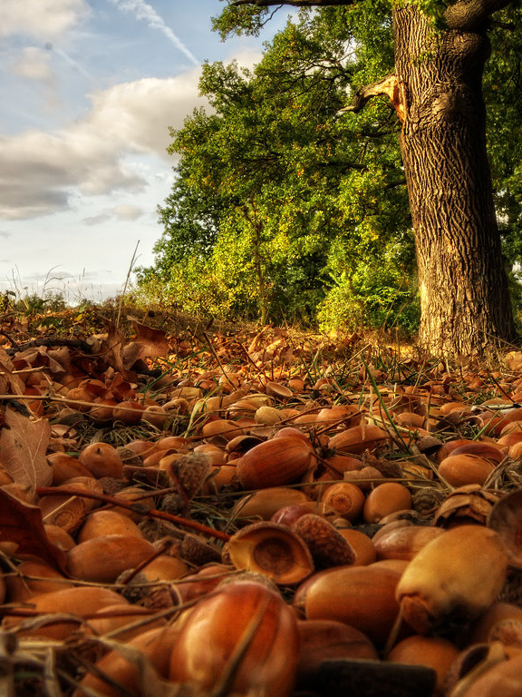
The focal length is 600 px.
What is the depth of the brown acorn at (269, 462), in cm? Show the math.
Opposite edges: (236, 471), (312, 456)
Real size ≈ 2.8 cm
Size in the image = √((312 − 236)² + (471 − 456)²) = 77 px
Distance = focal length × real size ÷ size in the image = 600 × 2.8 ÷ 77 = 21.8 cm
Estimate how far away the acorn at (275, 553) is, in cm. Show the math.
Opposite edges: (231, 536), (314, 568)
Real size ≈ 2.2 cm
Size in the image = √((314 − 231)² + (568 − 536)²) = 89 px
Distance = focal length × real size ÷ size in the image = 600 × 2.2 ÷ 89 = 14.8 cm
